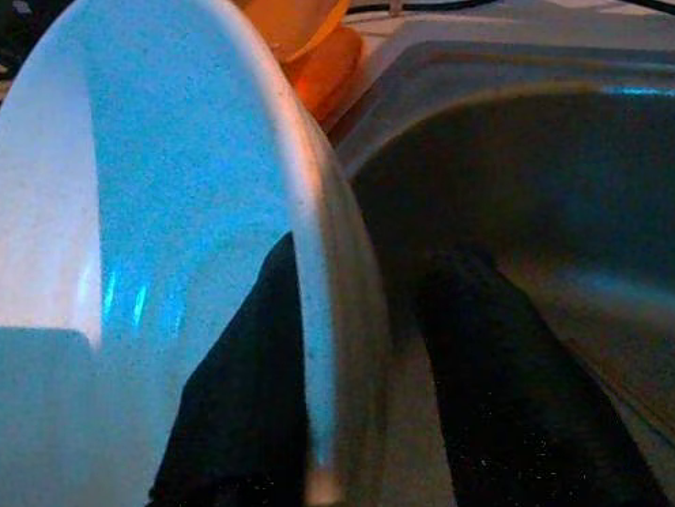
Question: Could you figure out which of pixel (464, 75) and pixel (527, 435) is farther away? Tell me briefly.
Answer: Pixel (464, 75) is further away.

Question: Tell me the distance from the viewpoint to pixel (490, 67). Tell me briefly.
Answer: Approximately 36.4 cm.

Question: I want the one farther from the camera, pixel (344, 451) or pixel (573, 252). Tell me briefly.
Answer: Pixel (573, 252) is further away.

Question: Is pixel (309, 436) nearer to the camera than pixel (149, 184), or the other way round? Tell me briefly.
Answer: Pixel (309, 436) is closer to the camera.

